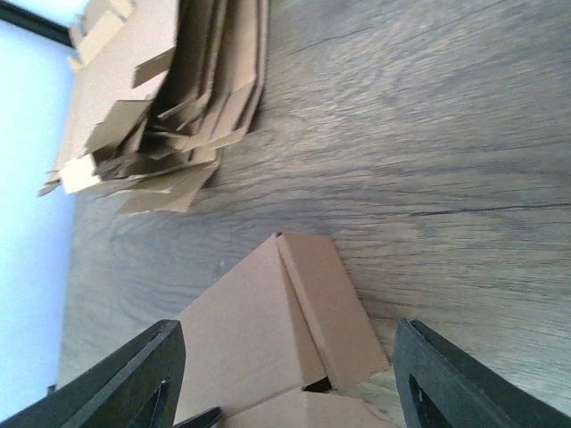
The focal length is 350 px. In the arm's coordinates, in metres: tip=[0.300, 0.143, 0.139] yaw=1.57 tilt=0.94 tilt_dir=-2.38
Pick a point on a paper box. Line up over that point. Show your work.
Paper box: pixel (280, 330)
Spot straight below the gripper: (453, 310)
Offset right in the image ≈ -0.064 m
Offset up in the image ≈ -0.009 m
Image right, in the arm's axes = (cos(yaw), sin(yaw)) = (cos(1.57), sin(1.57)) = (0.001, 1.000)
Image up, in the arm's axes = (-sin(yaw), cos(yaw)) = (-1.000, 0.001)
Move = offset right · image right + offset up · image up = -0.064 · (0.001, 1.000) + (-0.009) · (-1.000, 0.001) = (0.009, -0.064) m
New position = tip + move = (0.300, 0.143) + (0.009, -0.064) = (0.309, 0.079) m
Distance to move = √(0.009² + (-0.064)²) = 0.065 m
Already lined up (within 0.02 m)? 0.065 ≥ 0.02, so no
